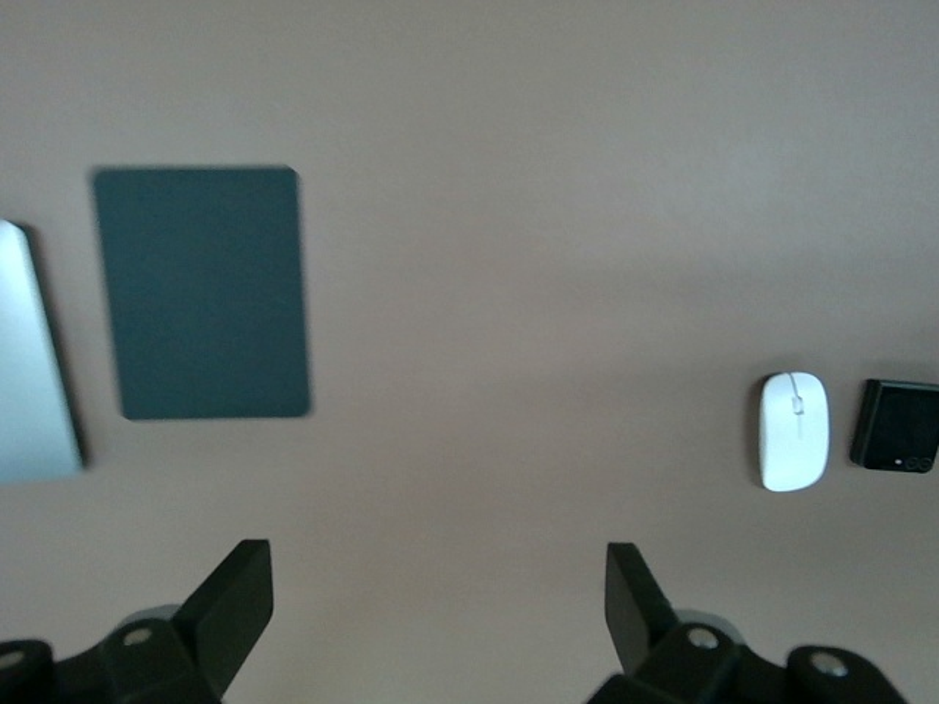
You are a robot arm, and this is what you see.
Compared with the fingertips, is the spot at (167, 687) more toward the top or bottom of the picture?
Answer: bottom
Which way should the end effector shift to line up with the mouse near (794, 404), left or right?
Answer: right
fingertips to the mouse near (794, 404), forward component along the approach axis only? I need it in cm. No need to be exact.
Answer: roughly 33 centimeters
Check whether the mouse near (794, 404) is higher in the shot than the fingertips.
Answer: yes
